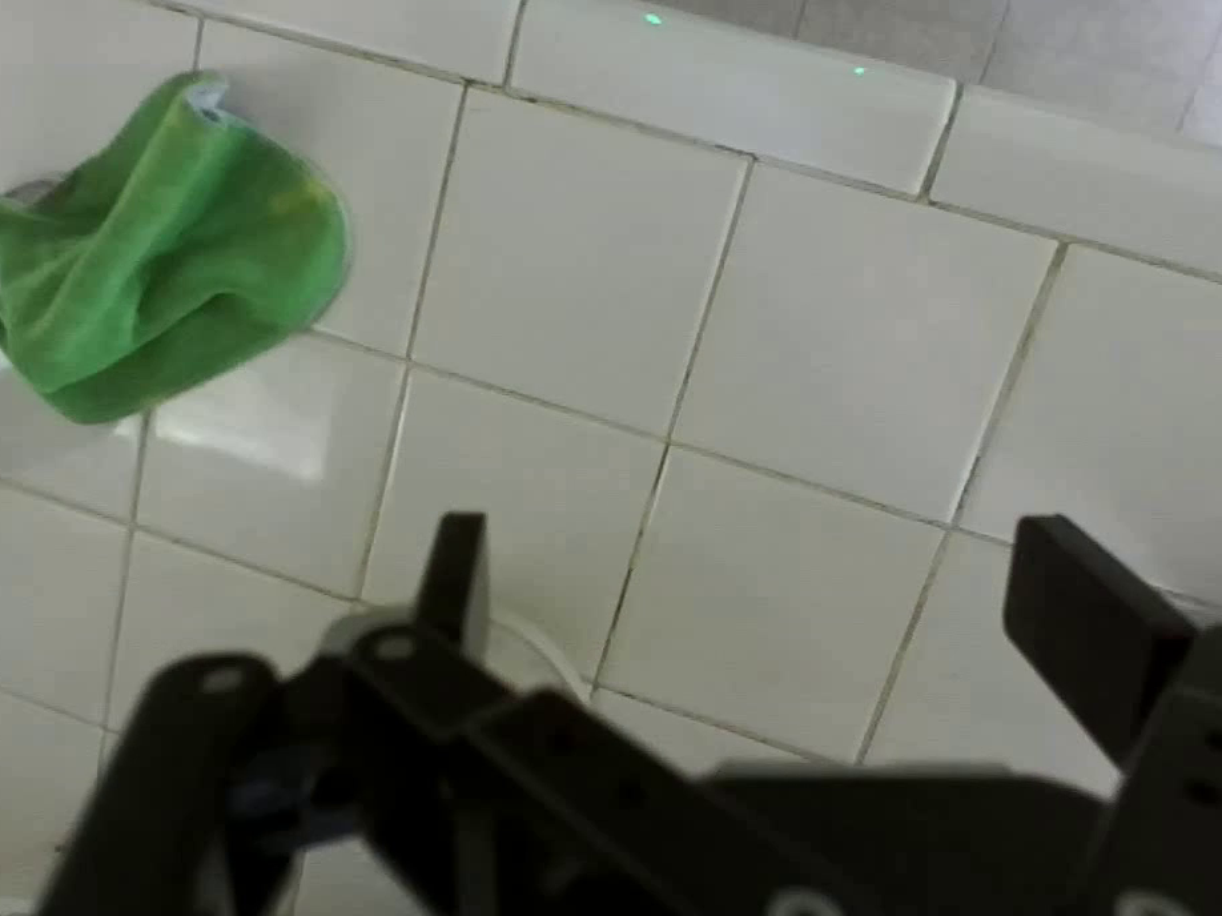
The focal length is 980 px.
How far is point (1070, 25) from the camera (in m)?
1.157
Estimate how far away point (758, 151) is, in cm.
35.4
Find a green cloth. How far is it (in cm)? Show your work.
Location: (161, 257)
Endpoints: (0, 348), (308, 161)
Size in pixels = sqrt((308 - 0)^2 + (348 - 161)^2) = 360 px
Physical size: about 14.4 cm
Distance = focal length * physical size / size in pixels = 980 * 14.4 / 360 = 39.2 cm
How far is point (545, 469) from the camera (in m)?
0.400
